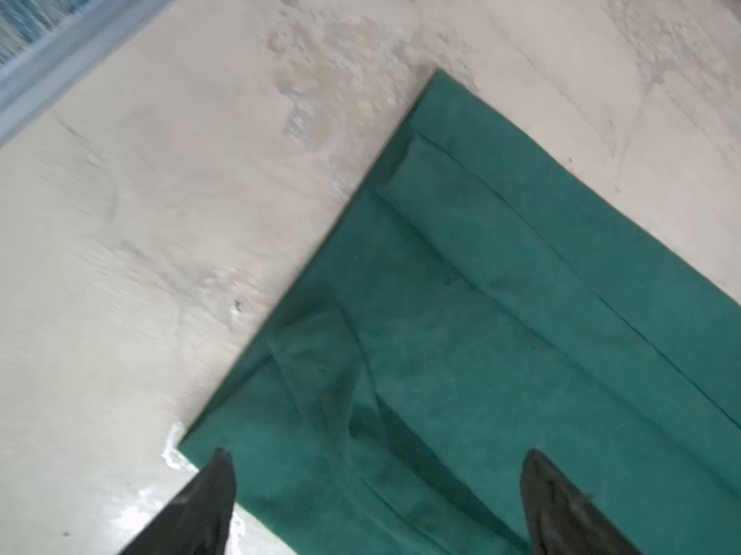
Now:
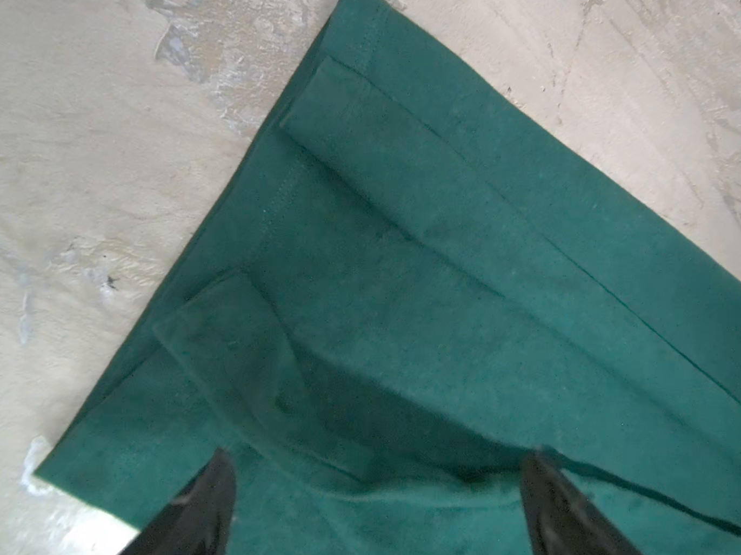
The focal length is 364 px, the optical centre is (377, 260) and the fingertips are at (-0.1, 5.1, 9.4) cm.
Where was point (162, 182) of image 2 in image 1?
[280, 228]
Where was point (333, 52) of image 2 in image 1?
[421, 130]
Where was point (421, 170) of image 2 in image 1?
[488, 231]
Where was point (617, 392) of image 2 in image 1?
[665, 452]
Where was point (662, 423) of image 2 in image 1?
[713, 490]
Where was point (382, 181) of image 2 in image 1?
[455, 239]
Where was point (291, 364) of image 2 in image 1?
[366, 386]
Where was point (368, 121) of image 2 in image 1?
[446, 187]
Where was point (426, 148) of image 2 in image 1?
[493, 211]
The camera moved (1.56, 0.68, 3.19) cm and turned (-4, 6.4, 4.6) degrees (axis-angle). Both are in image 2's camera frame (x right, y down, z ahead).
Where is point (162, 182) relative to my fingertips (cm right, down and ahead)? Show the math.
Match in image 1: (280, 228)
Lens distortion: small
Without the rotation = (280, 228) rotated by (4, -6.4, -4.6) degrees = (231, 210)
Parallax in x = 231 - 162 = 69 px
Pixels from centre = 231 - 377 = -146 px
Depth = (focal length * move right - pixels from centre * move ahead) / parallax = (364 * 1.56 - (-146) * 3.19) / 69 = (567.84 - (-465.74)) / 69 = 1033.58 / 69 = 15.0 cm
Right of the camera: about -8.9 cm
Down from the camera: about -3.0 cm
Offset = (right, down, depth) - fingertips = (-8.9, -3.0, 15.0) - (-0.1, 5.1, 9.4) = (-8.8, -8.1, 5.6) cm
Between the fingers? no
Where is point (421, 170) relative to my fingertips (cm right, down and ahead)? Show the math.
Match in image 1: (488, 231)
Lens distortion: small, but non-square pixels can throw off triangulation
Depth by eye: about 17.0 cm
Right of the camera: about 2.1 cm
Down from the camera: about -3.9 cm
Offset = (right, down, depth) - fingertips = (2.1, -3.9, 17.0) - (-0.1, 5.1, 9.4) = (2.2, -9.0, 7.6) cm
Between the fingers? no
